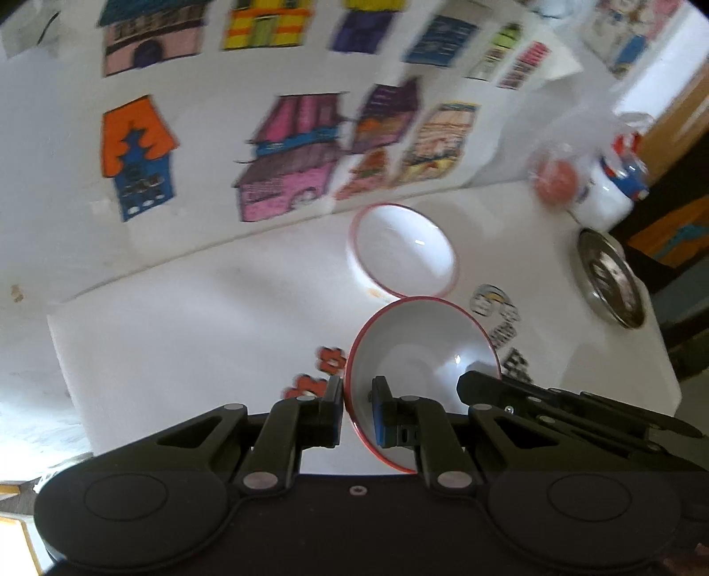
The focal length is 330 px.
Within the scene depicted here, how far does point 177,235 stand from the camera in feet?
0.663

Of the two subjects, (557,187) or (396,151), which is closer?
(396,151)

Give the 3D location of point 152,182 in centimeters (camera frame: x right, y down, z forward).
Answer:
(-11.6, -7.0, 15.2)

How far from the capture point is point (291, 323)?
22.7 cm

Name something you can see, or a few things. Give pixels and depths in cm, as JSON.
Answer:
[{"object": "white jug", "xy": [616, 191], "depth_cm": 37.1}, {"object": "steel bowl", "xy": [612, 284], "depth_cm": 39.0}]

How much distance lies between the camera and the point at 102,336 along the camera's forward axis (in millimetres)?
175

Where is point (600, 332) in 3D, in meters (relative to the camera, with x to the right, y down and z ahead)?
(0.314, 0.035, 0.343)

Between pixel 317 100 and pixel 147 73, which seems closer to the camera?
pixel 147 73

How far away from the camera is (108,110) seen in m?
0.098

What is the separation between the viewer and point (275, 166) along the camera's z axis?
19.9cm

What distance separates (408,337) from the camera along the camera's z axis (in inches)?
7.29

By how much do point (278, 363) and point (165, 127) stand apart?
15.9 centimetres

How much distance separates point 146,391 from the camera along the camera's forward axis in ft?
0.573

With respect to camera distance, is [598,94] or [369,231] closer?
[369,231]

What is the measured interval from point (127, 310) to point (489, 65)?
1.070 ft

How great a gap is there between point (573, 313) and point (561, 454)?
13.81 inches

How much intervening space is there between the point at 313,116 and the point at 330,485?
190 millimetres

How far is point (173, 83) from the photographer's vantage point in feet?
0.356
